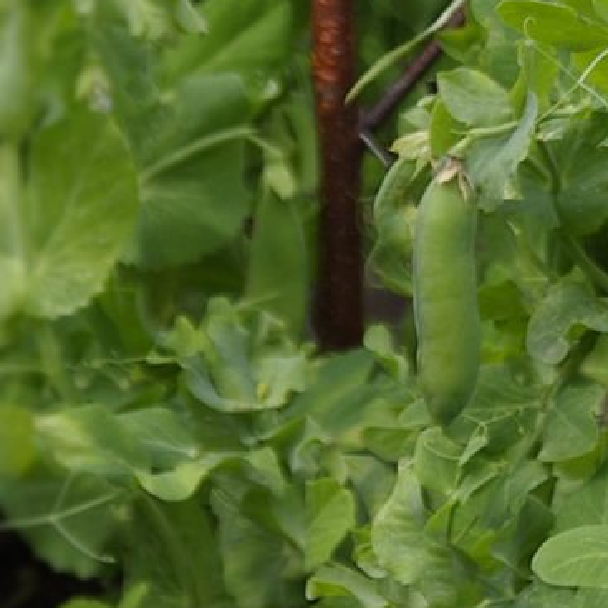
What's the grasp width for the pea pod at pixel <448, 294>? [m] About 0.018 m.
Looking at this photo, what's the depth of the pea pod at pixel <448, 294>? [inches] Close to 35.6 in.
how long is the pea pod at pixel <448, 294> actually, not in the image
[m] Somewhere around 0.072 m.
